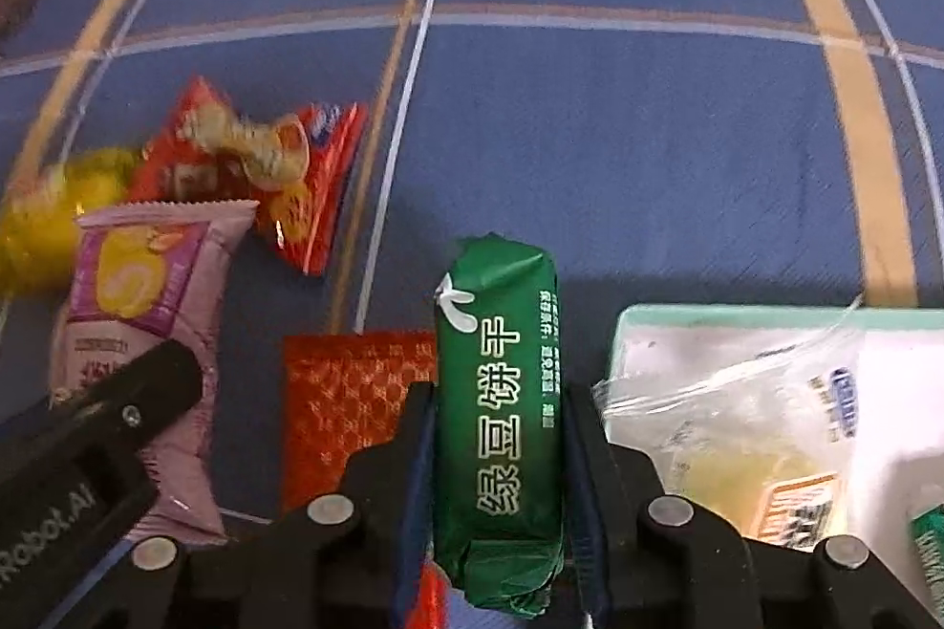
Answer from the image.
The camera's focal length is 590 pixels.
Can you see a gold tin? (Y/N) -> N
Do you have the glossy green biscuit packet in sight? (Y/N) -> Y
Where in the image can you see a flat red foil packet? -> <349, 413>
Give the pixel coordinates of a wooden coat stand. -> not in view
